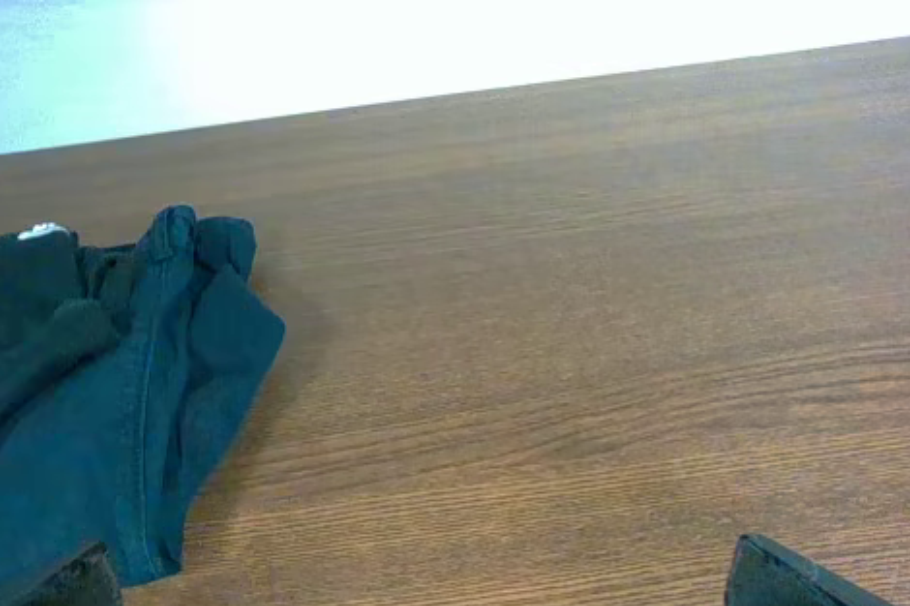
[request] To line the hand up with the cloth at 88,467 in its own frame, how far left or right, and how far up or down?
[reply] Go 130 millimeters left and 74 millimeters down.
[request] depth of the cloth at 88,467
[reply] 240 millimeters.
